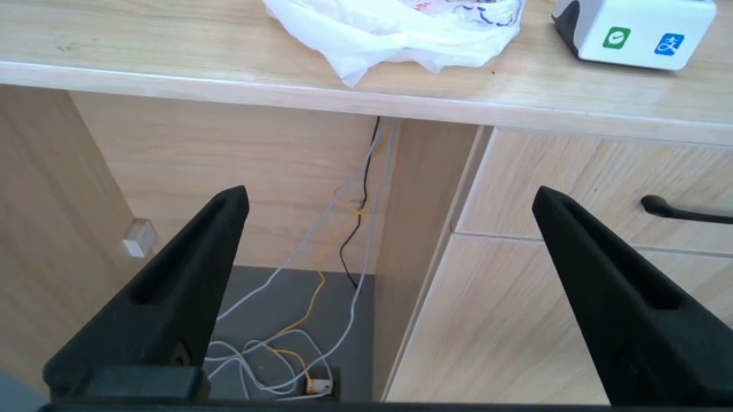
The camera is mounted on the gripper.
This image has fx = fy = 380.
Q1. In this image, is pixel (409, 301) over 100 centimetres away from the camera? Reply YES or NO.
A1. NO

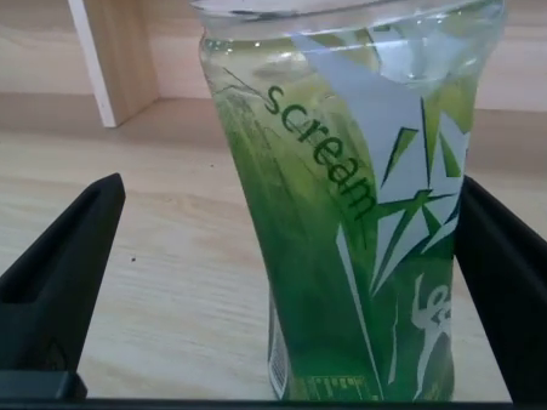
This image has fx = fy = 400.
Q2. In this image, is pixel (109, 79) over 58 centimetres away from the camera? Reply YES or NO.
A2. NO

